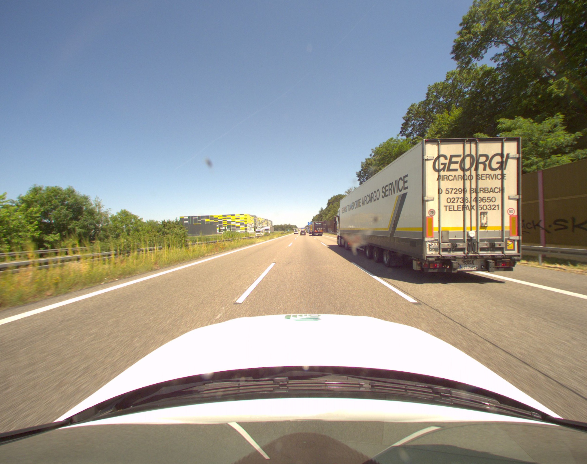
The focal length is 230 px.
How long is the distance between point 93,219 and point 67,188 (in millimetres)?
5193

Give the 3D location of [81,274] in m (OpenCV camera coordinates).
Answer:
(-6.52, 1.29, 7.17)

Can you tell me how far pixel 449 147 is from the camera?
5177mm

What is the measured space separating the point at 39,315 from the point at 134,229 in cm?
4656

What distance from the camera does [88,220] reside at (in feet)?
107

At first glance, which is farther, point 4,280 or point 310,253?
point 310,253

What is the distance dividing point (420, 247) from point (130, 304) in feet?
23.5

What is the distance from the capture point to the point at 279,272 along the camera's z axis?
809 cm

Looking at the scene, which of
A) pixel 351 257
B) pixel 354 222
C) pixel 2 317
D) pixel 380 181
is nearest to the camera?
pixel 2 317

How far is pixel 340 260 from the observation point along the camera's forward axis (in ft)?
36.0

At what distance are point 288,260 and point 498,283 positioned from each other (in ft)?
26.4

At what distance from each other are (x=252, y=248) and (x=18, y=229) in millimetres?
26869

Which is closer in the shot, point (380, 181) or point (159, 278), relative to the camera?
point (159, 278)

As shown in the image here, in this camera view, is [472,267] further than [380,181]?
No

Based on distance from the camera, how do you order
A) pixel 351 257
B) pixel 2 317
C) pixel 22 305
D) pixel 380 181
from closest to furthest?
1. pixel 2 317
2. pixel 22 305
3. pixel 380 181
4. pixel 351 257

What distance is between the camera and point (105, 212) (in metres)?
40.2

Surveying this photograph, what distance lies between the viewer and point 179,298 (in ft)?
17.1

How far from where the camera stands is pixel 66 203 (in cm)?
3202

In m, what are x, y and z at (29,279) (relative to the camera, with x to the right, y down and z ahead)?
(-6.86, 1.21, 6.10)

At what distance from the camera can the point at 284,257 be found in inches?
501

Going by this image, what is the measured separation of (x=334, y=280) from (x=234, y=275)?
342 centimetres

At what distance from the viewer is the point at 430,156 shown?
5.59 meters

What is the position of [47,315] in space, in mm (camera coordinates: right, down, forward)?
(-4619, 1559, 4403)
